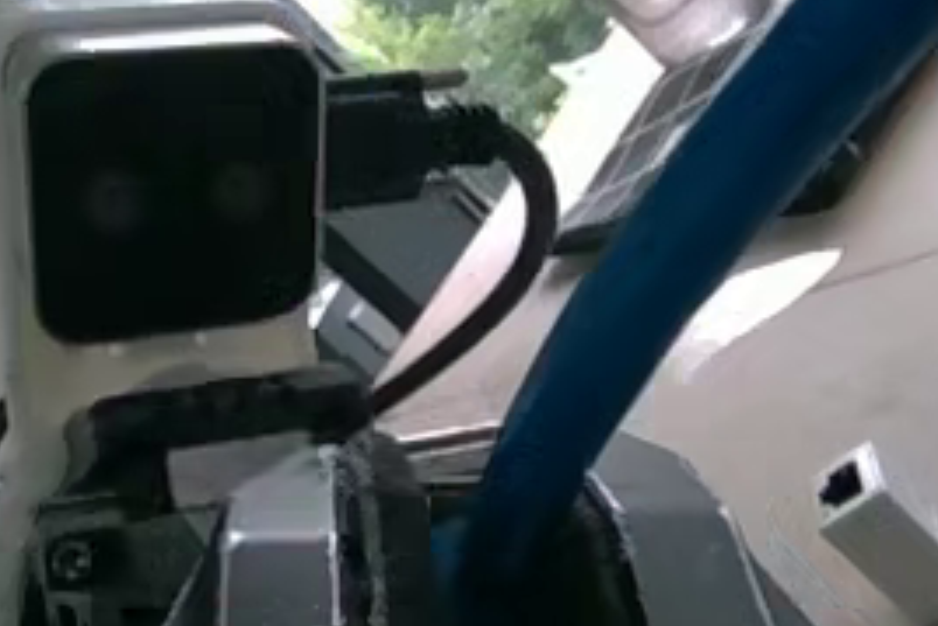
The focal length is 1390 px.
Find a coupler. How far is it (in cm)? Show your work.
Pixel: (904, 533)
Edge pixels: (862, 573), (929, 511)
Size in the image = sqrt((929 - 862)^2 + (573 - 511)^2) = 91 px
True size: about 2.1 cm
Distance = focal length * true size / size in the image = 1390 * 2.1 / 91 = 32.1 cm
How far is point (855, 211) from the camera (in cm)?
47.5
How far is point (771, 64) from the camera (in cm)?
6.4
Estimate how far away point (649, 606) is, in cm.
7.2
